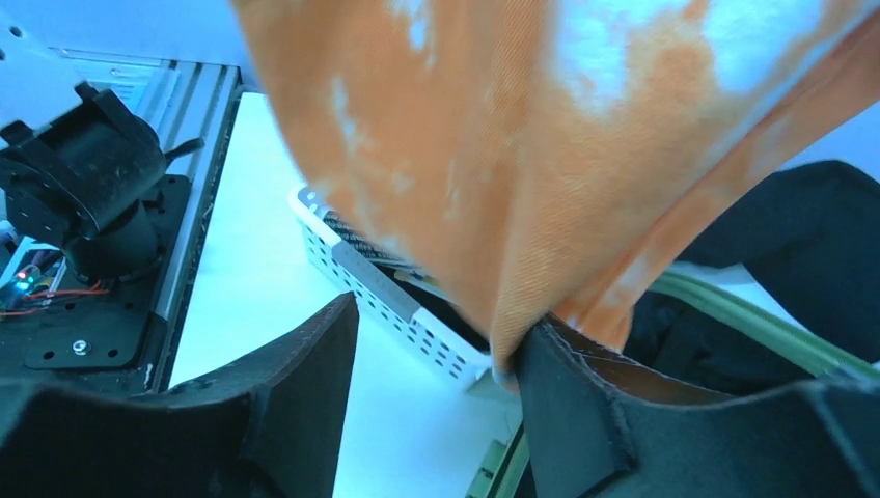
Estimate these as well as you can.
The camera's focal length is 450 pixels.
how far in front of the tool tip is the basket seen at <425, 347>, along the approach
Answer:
8 centimeters
